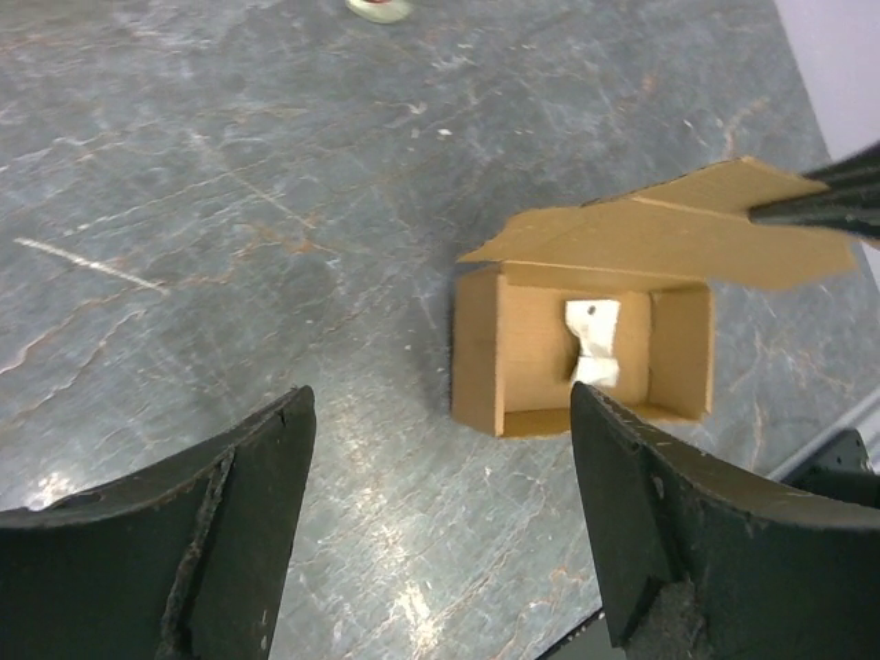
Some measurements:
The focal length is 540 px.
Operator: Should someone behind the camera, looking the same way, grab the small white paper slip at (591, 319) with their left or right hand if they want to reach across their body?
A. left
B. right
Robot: A
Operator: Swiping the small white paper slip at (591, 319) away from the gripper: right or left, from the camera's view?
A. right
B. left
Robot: A
